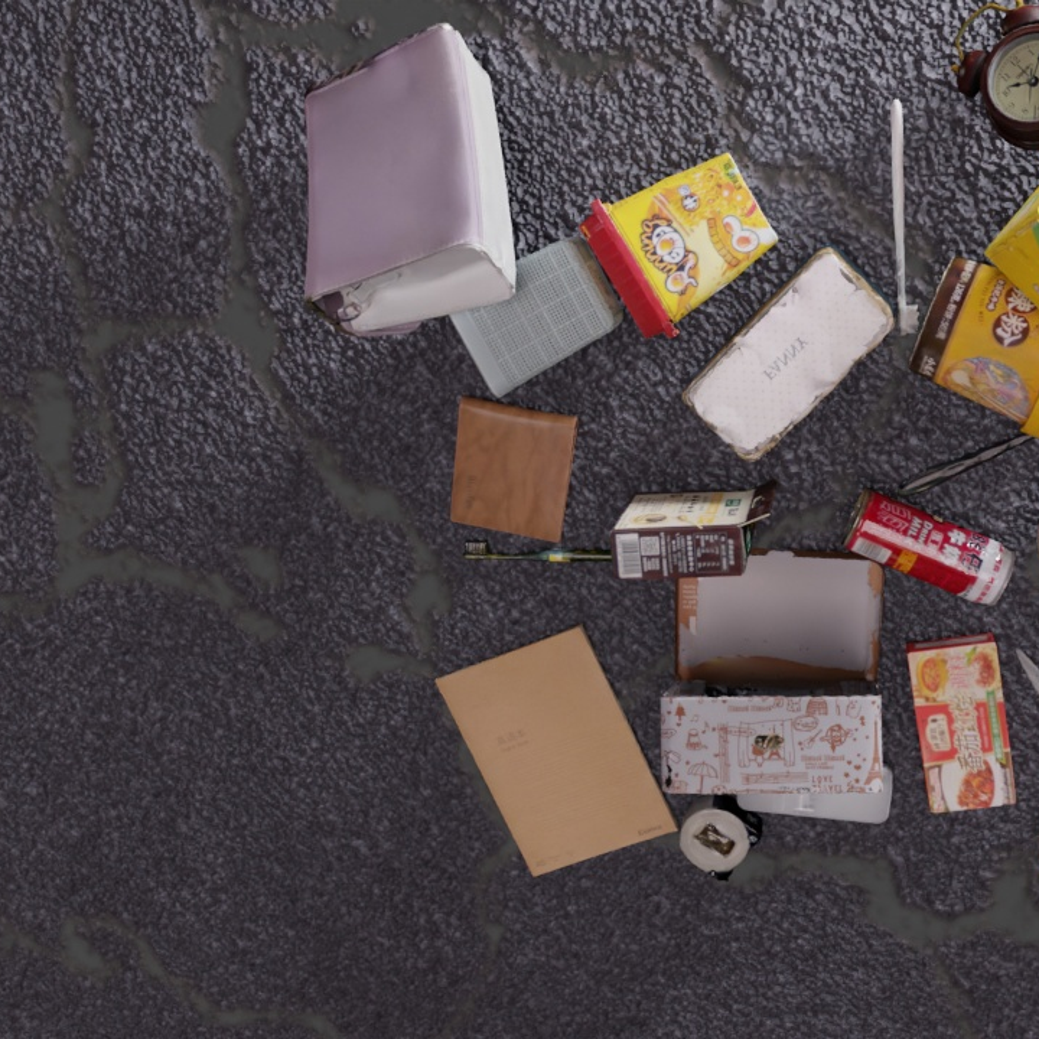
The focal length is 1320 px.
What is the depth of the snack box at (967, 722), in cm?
113.5
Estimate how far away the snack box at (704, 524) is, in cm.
106.8
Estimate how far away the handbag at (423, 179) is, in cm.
99.1
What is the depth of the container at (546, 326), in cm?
104.8
